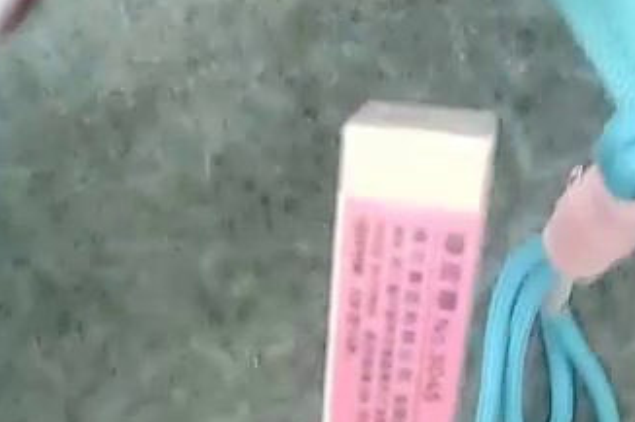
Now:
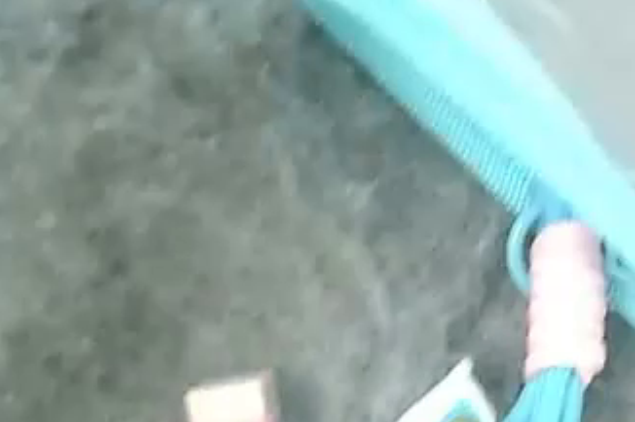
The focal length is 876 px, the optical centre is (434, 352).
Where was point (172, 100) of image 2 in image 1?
out of view
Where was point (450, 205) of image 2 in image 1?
[586, 87]
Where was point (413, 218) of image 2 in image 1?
[555, 96]
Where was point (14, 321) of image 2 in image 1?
[220, 147]
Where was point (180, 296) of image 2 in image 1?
hidden
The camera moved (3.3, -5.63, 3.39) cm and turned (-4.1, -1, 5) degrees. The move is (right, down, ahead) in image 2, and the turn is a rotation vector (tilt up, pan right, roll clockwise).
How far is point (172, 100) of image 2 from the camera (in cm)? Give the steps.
Match in image 1: out of view, so can't triangulate
Depth ~ 18.2 cm
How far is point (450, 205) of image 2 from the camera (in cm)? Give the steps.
Match in image 1: (586, 87)
Lens distortion: small
Without the rotation = (586, 87) rotated by (4.1, 1, -5) degrees = (579, 3)
Shift in y = 3 - 205 = -202 px
Pixels from centre = 3 - 352 = -349 px
Depth = (focal length * move down - pixels from centre * move ahead) / shift = (876 * (-5.63) - (-349) * 3.39) / (-202) = (-4931.88 - (-1183.11)) / (-202) = -3748.77 / (-202) = 18.6 cm
